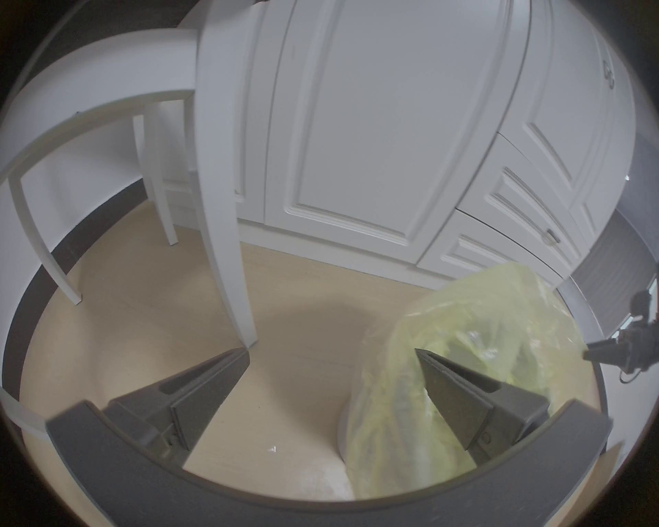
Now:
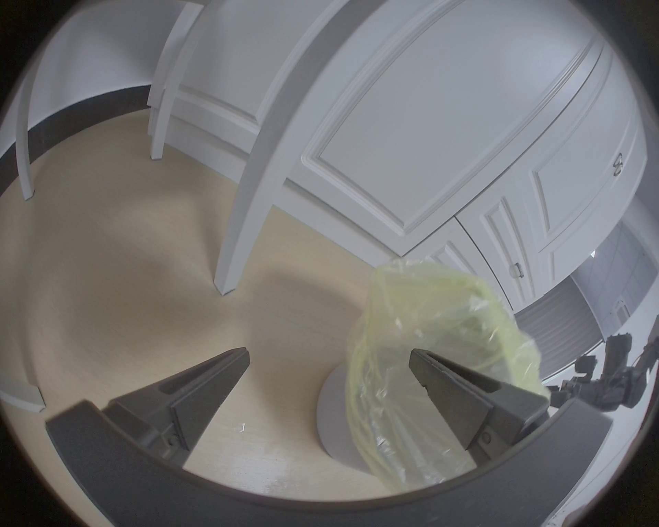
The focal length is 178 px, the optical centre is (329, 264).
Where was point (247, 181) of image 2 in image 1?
[220, 284]
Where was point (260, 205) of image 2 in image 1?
[237, 294]
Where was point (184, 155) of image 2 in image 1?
[196, 232]
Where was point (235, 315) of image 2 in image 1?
[261, 361]
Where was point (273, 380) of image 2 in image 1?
[297, 409]
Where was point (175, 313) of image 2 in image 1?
hidden
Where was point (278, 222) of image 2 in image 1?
[287, 267]
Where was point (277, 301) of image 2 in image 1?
[295, 343]
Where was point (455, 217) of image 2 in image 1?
[457, 209]
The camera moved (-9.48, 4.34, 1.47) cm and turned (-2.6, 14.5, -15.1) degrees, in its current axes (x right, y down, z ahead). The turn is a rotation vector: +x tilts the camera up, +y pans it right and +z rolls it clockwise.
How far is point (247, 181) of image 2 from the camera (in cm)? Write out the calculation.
In image 1: (220, 284)
Lens distortion: too large to triangulate
Depth ≈ 12.7 cm
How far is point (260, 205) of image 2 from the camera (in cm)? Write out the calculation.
In image 1: (237, 294)
Lens distortion: too large to triangulate
Depth ≈ 14.3 cm
